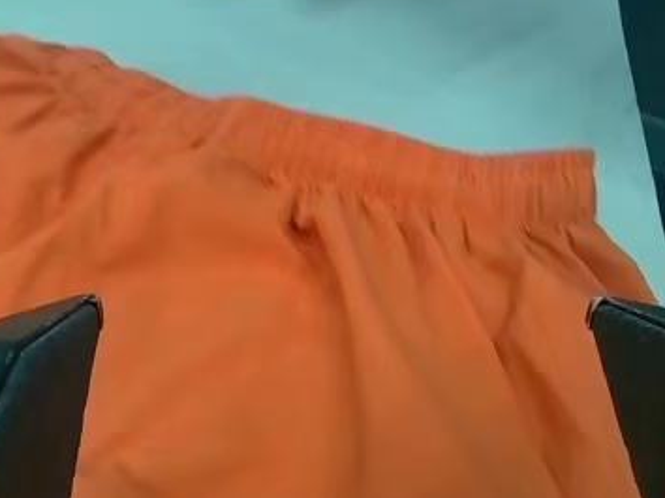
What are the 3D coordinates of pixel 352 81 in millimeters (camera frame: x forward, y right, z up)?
(361, 9, 79)

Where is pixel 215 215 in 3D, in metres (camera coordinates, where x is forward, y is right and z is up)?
(0.252, -0.040, 0.011)

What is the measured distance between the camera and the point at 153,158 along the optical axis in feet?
0.900

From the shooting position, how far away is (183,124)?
11.51 inches

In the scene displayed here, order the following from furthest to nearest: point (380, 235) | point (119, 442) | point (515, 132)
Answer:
point (515, 132) → point (380, 235) → point (119, 442)

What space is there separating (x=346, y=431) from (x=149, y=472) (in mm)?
51

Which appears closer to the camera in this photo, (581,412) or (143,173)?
(581,412)

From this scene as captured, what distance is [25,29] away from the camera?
0.371 meters

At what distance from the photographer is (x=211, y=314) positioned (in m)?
0.220

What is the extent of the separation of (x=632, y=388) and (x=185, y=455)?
0.408 feet

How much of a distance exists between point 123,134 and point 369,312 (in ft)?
0.431

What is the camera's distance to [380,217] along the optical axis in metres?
0.260

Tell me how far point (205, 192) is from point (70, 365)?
0.173 metres

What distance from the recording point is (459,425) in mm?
185

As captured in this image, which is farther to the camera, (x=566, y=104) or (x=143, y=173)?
(x=566, y=104)

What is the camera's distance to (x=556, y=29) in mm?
422

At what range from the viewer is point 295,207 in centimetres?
26.1

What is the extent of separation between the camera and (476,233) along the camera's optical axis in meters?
0.254

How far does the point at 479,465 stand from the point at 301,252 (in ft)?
0.320

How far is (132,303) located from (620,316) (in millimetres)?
155

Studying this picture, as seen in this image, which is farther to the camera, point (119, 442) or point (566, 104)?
point (566, 104)

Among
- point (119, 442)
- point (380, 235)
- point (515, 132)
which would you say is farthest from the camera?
point (515, 132)

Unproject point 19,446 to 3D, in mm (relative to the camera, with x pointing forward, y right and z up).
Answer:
(70, -31, -20)
